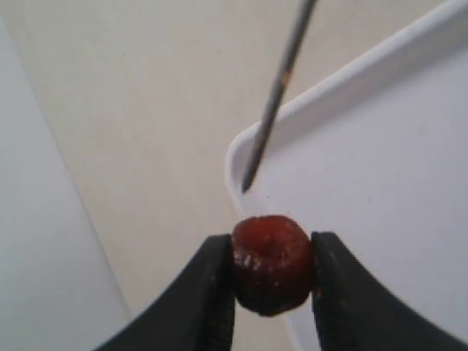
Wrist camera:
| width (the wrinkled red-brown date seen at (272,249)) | 0.8 inches. |
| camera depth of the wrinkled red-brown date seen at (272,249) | 4.2 inches. |
